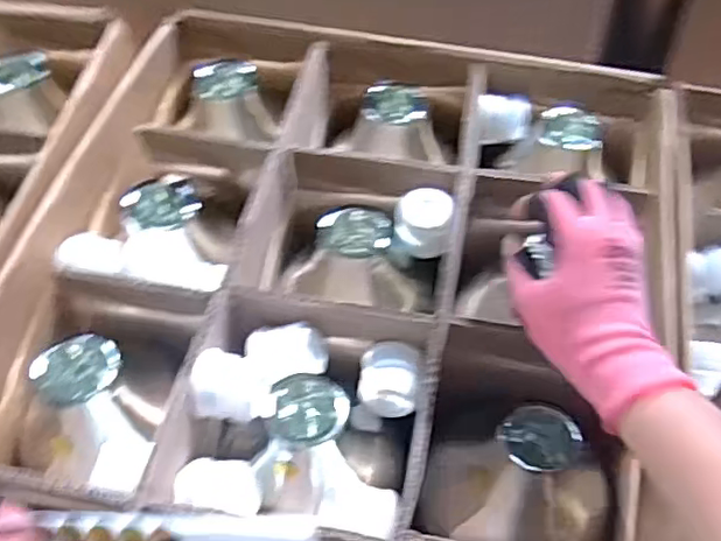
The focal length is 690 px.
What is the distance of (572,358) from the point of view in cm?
36.7

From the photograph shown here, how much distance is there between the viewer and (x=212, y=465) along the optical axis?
16.81 inches

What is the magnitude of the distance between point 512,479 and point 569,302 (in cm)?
13.6

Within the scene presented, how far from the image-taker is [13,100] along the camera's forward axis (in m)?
0.618

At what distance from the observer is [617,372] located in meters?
0.349

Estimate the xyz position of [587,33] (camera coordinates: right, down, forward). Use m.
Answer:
(0.223, -0.225, 0.715)

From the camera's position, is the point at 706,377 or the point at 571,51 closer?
the point at 706,377

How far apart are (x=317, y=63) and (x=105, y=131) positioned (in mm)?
184

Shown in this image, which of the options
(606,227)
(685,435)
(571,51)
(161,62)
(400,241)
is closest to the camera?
(685,435)

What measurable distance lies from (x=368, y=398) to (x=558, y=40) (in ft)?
1.502

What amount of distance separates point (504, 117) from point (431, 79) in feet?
0.235

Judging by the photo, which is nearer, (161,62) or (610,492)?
(610,492)

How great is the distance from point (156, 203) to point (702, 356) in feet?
1.358

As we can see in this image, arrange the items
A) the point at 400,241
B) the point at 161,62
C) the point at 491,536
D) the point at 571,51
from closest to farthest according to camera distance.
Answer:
the point at 491,536 → the point at 400,241 → the point at 161,62 → the point at 571,51

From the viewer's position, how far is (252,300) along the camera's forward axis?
47.0 cm

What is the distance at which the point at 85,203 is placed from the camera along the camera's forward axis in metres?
0.563

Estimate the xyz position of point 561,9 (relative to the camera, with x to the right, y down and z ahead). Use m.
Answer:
(0.198, -0.248, 0.720)

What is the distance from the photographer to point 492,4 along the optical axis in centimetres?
75.5

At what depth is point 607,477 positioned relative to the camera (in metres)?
0.453

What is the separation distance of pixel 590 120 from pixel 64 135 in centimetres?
41.5

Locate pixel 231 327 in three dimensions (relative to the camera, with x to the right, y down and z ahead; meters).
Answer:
(-0.089, 0.042, 0.476)

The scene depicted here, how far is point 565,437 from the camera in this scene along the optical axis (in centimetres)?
41.3

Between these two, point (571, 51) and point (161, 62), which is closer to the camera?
point (161, 62)
